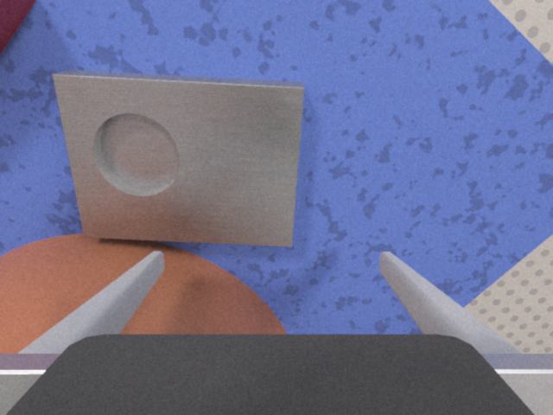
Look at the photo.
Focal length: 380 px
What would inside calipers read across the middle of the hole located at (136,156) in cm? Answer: 3.6
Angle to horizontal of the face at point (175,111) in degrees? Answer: 0
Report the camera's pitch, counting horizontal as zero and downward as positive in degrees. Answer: 64
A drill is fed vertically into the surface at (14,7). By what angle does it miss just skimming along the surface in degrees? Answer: 0
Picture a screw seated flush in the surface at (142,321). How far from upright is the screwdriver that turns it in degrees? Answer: 90
